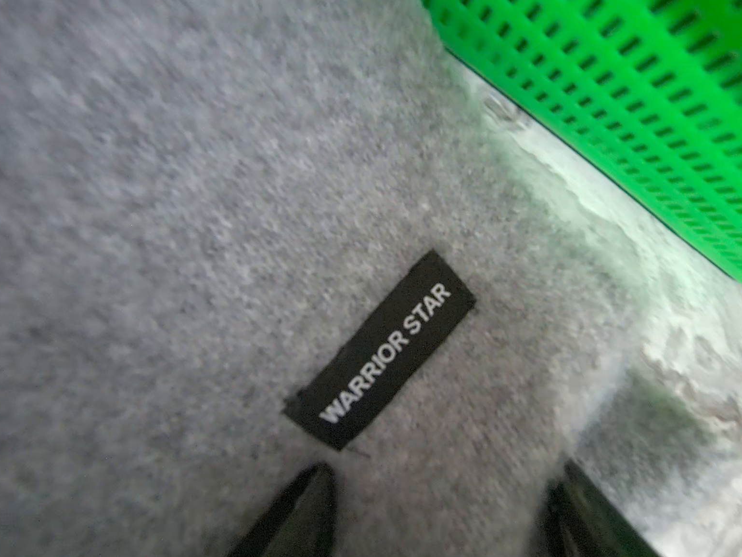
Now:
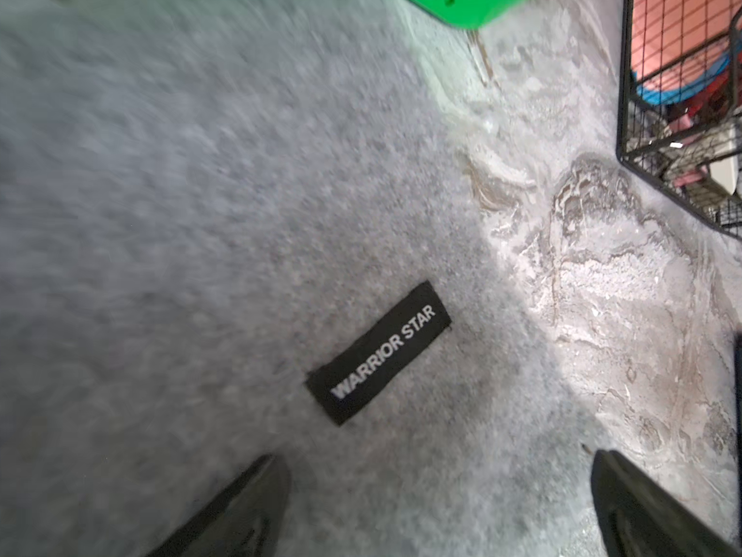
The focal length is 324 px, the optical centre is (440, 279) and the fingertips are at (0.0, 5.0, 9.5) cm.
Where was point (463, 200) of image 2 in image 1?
[728, 447]
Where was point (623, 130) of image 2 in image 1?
out of view
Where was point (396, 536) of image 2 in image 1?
out of view
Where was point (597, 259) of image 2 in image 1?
out of view
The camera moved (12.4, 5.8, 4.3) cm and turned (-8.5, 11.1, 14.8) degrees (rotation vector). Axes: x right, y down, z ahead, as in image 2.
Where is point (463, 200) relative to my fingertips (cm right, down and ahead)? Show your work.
In image 1: (728, 447)
Lens distortion: small
Corrected for the turn = (728, 447) rotated by (8.5, -11.1, -14.8) degrees = (643, 316)
Parallax in x = 643 − 463 = 180 px
Pixels from centre = 643 − 440 = 203 px
Depth = (focal length × move right − pixels from centre × move ahead) ÷ parallax = (324 × 12.4 − 203 × 4.3) ÷ 180 = (4017.6 − 872.9) ÷ 180 = 3144.7 ÷ 180 = 17.5 cm
Right of the camera ≈ 1.2 cm
Down from the camera ≈ -4.0 cm
Offset = (right, down, depth) − fingertips = (1.2, -4.0, 17.5) − (0.0, 5.0, 9.5) = (1.2, -9.0, 8.0) cm
Would closing now pinch that exact spot? no
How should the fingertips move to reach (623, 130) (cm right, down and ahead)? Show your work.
In image 1: out of view, so can't triangulate
Depth by eye ≈ 25.0 cm
Right of the camera ≈ 14.2 cm
Down from the camera ≈ -10.7 cm
Offset = (right, down, depth) − fingertips = (14.2, -10.7, 25.0) − (0.0, 5.0, 9.5) = (14.2, -15.7, 15.5) cm
Would closing now pinch that exact spot? no
